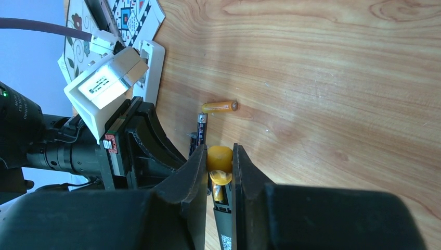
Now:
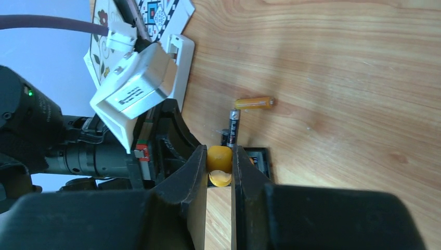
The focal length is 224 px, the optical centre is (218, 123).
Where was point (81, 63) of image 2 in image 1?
[55, 67]
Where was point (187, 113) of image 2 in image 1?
[160, 117]
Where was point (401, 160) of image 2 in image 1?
[343, 158]
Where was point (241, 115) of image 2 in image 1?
[208, 118]
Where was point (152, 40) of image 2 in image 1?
[126, 45]
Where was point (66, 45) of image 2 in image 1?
[39, 48]
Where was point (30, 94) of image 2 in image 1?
moved
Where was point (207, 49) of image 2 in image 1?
[177, 55]
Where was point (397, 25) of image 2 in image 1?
[335, 37]
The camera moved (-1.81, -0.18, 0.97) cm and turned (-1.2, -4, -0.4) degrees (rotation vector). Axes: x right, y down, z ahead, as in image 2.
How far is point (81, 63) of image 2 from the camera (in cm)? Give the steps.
Match in image 1: (55, 67)
Lens distortion: small
Corrected for the turn = (55, 67) rotated by (1.2, 4, 0.4) degrees = (77, 64)
Parallax in x = 77 - 81 = -4 px, too small to triangulate
Depth by eye ~ 63.9 cm
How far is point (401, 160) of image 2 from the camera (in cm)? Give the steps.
Match in image 1: (343, 158)
Lens distortion: small
Corrected for the turn = (343, 158) rotated by (1.2, 4, 0.4) degrees = (364, 156)
Parallax in x = 364 - 401 = -37 px
Pixels from centre = 364 - 218 = 146 px
Depth = (focal length * move right - pixels from centre * move ahead) / parallax = (224 * (-1.81) - 146 * 0.97) / (-37) = (-405.44 - 141.62) / (-37) = -547.06 / (-37) = 14.8 cm
